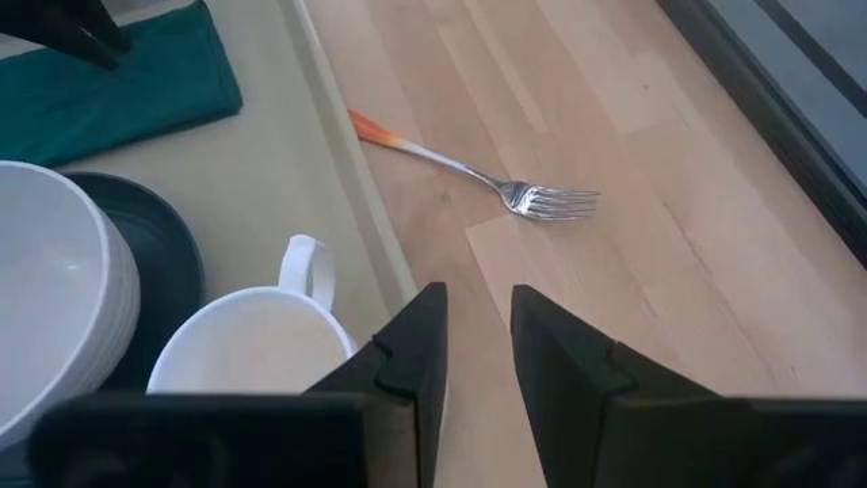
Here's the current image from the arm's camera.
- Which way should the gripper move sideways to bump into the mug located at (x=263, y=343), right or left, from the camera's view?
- left
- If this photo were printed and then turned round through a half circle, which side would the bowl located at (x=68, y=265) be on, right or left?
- right
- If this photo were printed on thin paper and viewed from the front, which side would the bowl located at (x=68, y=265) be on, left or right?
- left
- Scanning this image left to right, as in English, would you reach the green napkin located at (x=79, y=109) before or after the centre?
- before
